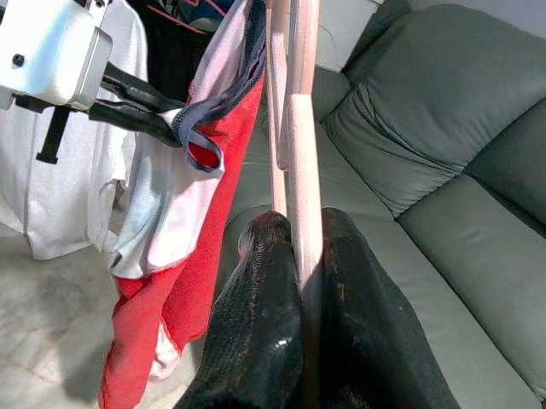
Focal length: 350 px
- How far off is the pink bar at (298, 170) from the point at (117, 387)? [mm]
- ~485 millimetres
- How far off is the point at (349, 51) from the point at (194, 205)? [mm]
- ~1159 millimetres
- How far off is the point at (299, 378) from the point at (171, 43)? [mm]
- ~883 millimetres
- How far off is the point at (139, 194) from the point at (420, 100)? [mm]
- ~923 millimetres
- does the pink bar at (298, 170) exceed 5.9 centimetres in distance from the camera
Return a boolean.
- true
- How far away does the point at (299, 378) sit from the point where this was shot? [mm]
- ~63 millimetres
